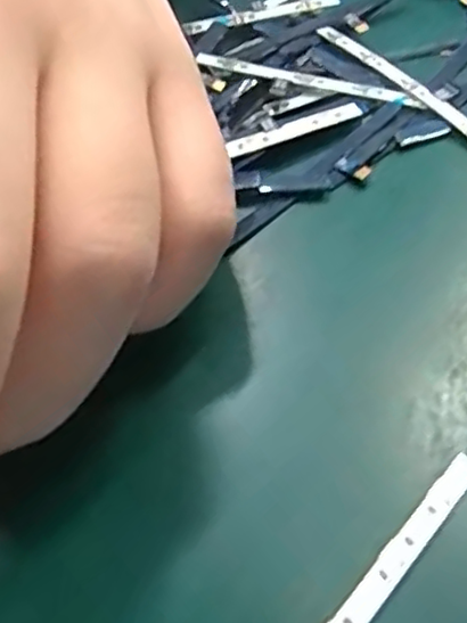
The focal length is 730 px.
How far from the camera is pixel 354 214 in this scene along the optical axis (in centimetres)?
17.4

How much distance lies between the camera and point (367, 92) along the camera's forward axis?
0.16 meters

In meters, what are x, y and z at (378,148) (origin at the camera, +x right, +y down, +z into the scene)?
(0.032, -0.036, 0.155)

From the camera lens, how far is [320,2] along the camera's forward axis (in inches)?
7.26

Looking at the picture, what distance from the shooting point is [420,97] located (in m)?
0.16

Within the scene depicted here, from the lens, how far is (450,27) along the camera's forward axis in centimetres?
18.2

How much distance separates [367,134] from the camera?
0.16 metres

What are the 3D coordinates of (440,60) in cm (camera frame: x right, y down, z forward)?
(5.2, -6.3, 17.3)

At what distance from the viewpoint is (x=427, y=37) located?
180 millimetres

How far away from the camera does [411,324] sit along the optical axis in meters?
0.18

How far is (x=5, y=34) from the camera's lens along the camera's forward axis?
9.5 centimetres
